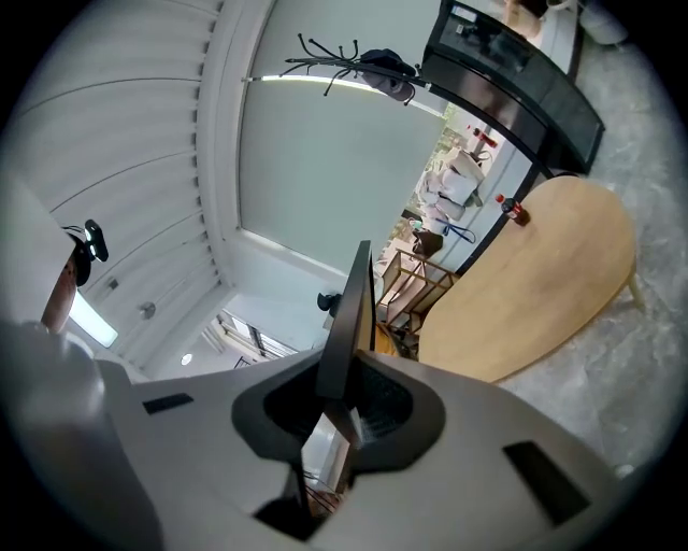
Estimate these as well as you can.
estimated 3D distance, point (269, 191) to point (315, 252) (m): 0.87
point (395, 150) distance from point (257, 314) (m): 3.32
estimated depth of point (269, 191) (m): 1.56
point (205, 226) camera range (m): 1.71
point (395, 150) camera distance (m): 1.06
